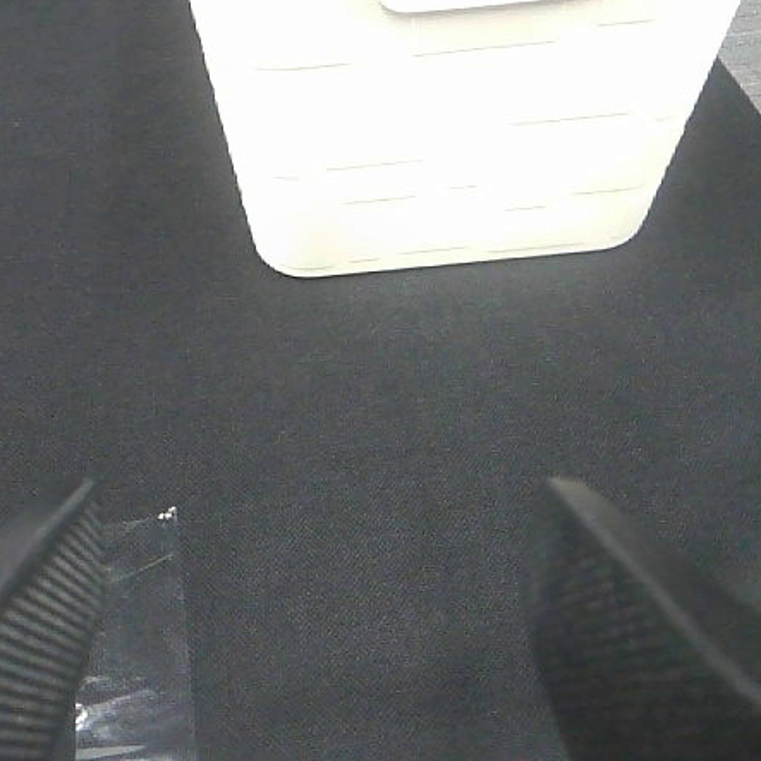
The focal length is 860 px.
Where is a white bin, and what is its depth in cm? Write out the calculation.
Position in the image: (469, 109)
Endpoints: (217, 107), (693, 107)
Apparent span = 693 - 217 = 476 px
Actual span: about 21.0 cm
Distance = focal length * actual span / apparent span = 860 * 21.0 / 476 = 37.9 cm
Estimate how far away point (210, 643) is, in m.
0.347
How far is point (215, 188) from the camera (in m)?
0.511
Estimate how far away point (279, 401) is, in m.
0.417
